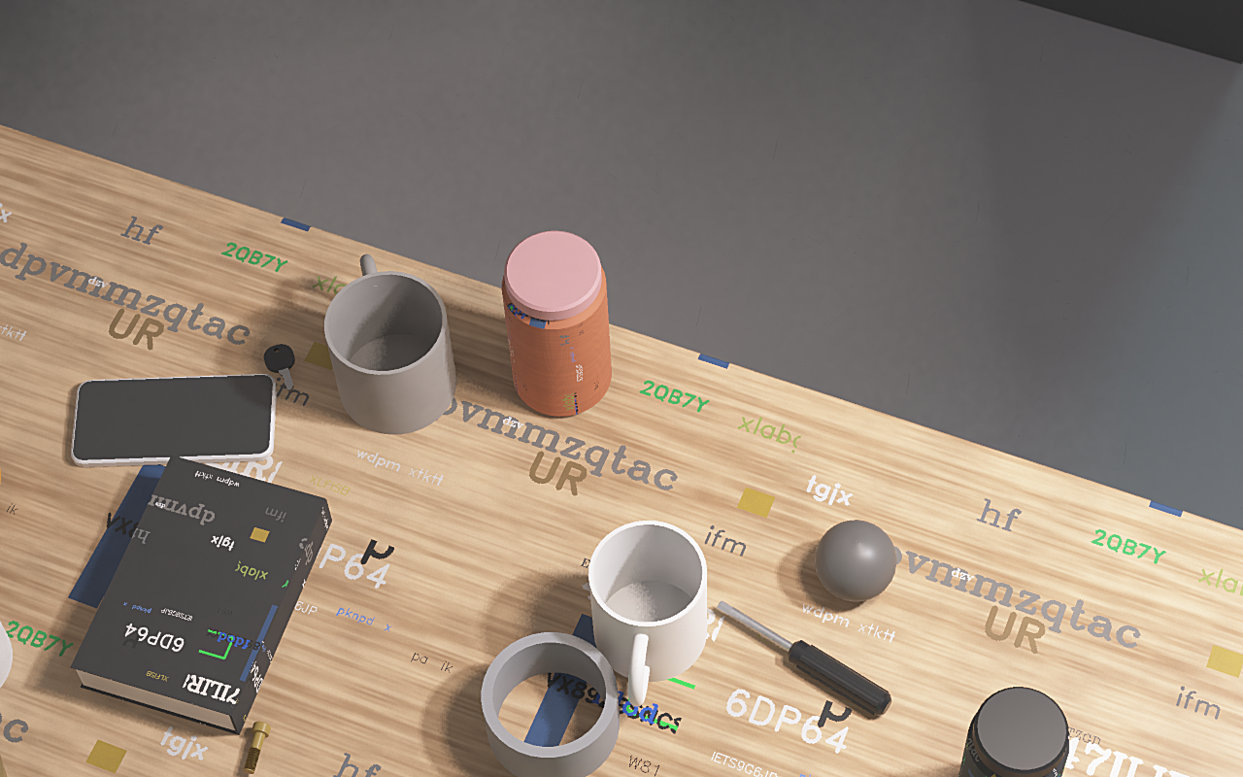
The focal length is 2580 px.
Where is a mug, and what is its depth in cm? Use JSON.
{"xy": [387, 340], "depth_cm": 192.0}
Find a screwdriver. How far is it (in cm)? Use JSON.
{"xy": [822, 666], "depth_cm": 175.8}
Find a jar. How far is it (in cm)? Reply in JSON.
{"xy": [557, 323], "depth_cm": 177.7}
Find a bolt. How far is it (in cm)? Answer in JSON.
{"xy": [256, 745], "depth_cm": 174.9}
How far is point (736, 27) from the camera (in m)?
3.093
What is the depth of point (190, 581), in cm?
178.8
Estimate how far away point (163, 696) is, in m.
1.753
